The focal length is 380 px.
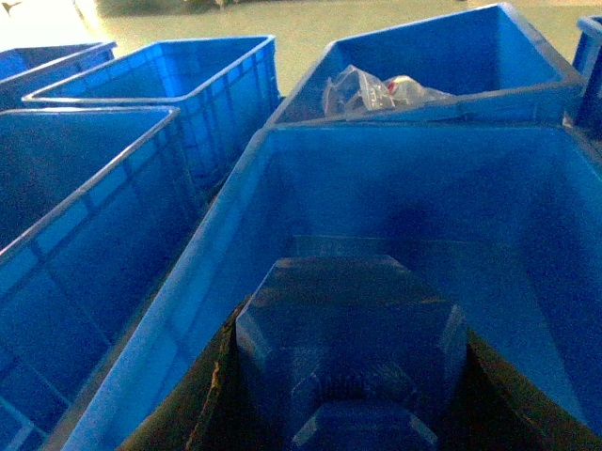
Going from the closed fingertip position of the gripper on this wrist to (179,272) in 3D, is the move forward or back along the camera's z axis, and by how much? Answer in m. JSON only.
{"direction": "forward", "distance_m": 0.156}

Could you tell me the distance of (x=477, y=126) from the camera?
1.321ft

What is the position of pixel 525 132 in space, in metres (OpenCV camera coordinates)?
(0.225, -0.105, 0.392)

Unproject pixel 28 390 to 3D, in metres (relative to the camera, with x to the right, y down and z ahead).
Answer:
(-0.236, 0.134, 0.317)

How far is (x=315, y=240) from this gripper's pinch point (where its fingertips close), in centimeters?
41.6

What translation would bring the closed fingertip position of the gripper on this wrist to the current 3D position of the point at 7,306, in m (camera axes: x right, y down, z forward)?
(-0.246, 0.036, 0.195)

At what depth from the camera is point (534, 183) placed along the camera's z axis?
0.406 meters

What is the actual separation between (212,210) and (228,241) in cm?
2.9

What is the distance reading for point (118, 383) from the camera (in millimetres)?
194

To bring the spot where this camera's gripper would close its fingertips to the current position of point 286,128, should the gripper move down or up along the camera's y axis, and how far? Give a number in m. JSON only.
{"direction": "up", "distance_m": 0.144}

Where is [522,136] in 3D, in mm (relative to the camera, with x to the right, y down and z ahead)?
(224, -101, 394)

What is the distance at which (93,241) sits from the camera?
0.382 m

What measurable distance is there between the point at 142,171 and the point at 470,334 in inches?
17.83

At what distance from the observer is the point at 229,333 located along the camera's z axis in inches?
3.01

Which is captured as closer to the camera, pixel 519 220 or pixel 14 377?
pixel 14 377

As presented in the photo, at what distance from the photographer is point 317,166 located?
459mm

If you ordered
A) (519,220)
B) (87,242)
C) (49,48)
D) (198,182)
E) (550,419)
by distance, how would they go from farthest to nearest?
(49,48) > (198,182) > (519,220) > (87,242) > (550,419)

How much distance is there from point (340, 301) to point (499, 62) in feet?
2.525

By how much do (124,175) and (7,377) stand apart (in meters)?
0.221

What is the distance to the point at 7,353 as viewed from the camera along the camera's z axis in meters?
0.299

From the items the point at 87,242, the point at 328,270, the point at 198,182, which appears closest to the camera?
the point at 328,270

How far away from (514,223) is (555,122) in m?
0.116

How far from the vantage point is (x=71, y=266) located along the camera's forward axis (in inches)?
13.98

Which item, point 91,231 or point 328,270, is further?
point 91,231

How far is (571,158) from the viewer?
0.351 m
